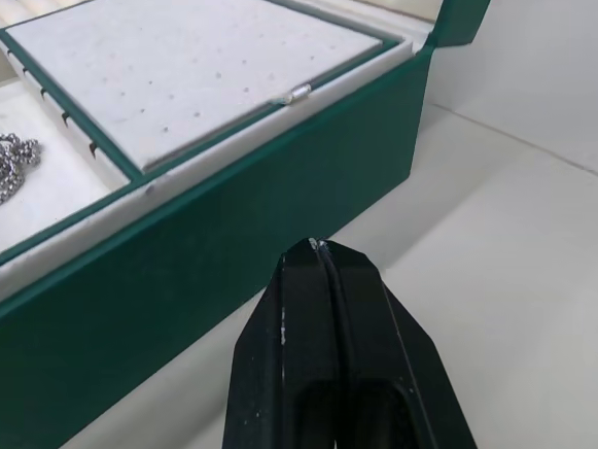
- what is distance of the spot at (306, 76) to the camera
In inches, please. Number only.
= 4.8
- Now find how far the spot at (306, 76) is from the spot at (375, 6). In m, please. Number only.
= 0.070
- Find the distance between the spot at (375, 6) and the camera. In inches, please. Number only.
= 6.6
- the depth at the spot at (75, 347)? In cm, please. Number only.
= 9.7
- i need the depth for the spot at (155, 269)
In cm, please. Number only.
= 10.1
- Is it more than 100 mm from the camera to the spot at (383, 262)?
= Yes
